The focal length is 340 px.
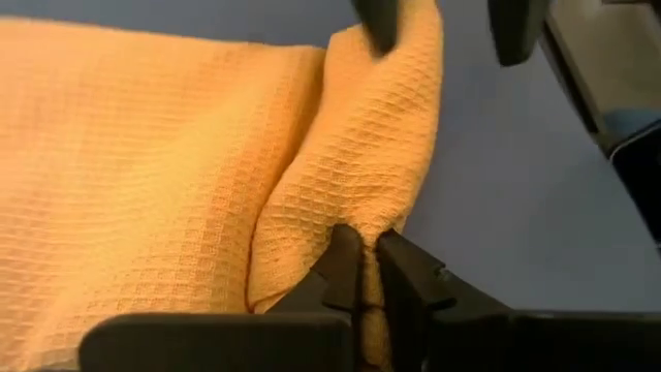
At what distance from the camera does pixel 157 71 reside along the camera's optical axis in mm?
125

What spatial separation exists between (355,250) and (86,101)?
0.359 feet

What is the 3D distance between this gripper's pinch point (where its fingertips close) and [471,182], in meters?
0.051

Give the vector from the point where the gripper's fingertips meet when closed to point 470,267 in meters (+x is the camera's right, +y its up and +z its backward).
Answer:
(0.037, -0.008, -0.004)

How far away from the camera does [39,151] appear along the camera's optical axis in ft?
0.362

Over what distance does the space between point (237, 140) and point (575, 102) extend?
0.146 meters

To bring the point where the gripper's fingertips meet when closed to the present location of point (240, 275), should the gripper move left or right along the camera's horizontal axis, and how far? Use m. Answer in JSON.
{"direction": "left", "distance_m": 0.038}

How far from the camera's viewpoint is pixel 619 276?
0.119 meters

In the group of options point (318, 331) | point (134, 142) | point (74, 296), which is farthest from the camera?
point (134, 142)

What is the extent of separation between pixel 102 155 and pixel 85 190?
0.043 ft

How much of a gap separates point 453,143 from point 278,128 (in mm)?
69

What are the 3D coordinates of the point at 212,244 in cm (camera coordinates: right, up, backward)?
(-3.5, -1.6, -9.7)

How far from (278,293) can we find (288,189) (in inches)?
1.22

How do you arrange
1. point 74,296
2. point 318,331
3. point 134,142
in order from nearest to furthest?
point 318,331 → point 74,296 → point 134,142

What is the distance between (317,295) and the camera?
64 millimetres

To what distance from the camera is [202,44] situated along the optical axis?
0.429ft

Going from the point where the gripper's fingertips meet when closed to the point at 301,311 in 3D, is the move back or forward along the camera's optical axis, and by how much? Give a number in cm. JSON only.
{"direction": "back", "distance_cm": 5.1}

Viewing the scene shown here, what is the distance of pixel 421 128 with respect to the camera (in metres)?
0.110

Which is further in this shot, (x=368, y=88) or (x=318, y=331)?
(x=368, y=88)

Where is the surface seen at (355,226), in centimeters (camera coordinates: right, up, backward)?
(0.7, -1.1, -10.2)

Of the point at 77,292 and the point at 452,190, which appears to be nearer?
the point at 77,292

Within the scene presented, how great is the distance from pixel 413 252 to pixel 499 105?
9.3 centimetres

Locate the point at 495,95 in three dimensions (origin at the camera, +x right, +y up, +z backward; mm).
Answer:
(71, 41, -145)

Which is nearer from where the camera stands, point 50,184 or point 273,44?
point 50,184

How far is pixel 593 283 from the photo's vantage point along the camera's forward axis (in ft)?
0.382

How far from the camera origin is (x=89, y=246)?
3.97 inches

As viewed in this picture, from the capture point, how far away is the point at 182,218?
98 mm
